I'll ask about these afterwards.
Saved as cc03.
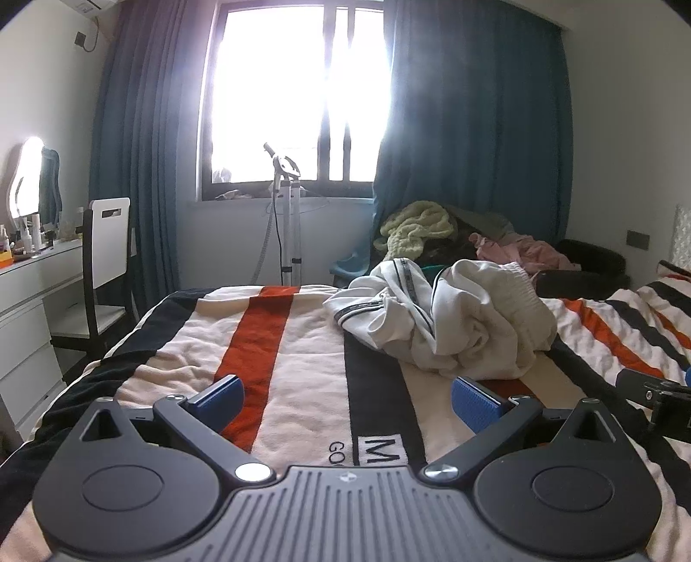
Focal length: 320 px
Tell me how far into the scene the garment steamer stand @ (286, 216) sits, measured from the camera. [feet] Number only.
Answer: 5
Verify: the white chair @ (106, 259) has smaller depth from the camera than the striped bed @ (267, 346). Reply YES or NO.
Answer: NO
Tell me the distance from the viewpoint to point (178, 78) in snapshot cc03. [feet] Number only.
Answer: 4
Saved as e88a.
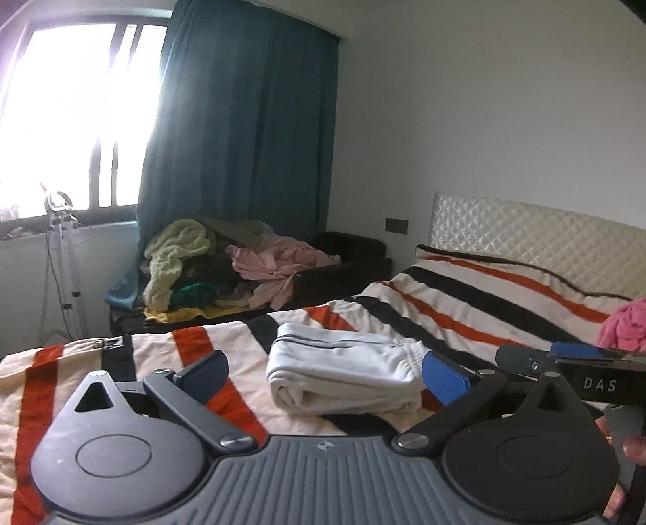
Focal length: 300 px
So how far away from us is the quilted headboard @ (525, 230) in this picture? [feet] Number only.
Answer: 4
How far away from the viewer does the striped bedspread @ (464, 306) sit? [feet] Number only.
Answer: 4
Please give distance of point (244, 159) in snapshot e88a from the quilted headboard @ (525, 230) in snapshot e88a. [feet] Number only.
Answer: 6
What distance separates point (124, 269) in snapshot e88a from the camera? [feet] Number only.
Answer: 5
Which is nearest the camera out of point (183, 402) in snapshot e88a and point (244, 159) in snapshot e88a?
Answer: point (183, 402) in snapshot e88a
